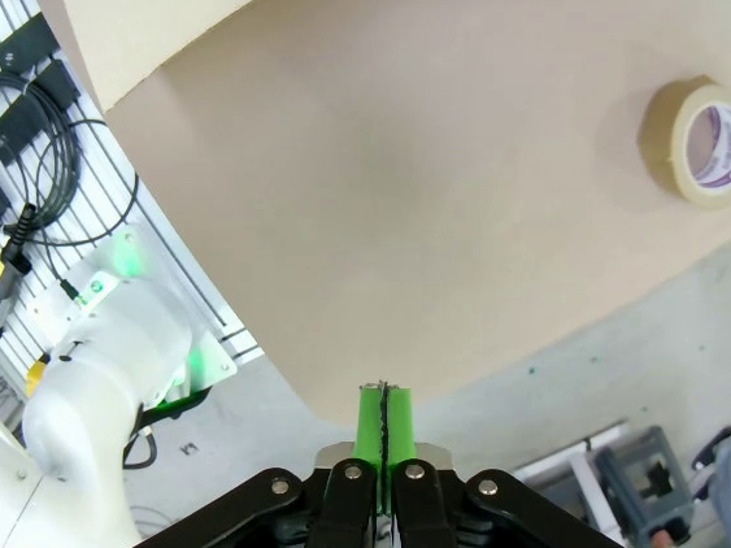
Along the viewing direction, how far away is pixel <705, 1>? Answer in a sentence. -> That's 30.3 centimeters.
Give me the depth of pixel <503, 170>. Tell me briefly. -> Roughly 37.3 centimeters from the viewpoint.
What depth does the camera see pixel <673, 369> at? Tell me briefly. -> Somewhere near 156.5 centimeters.
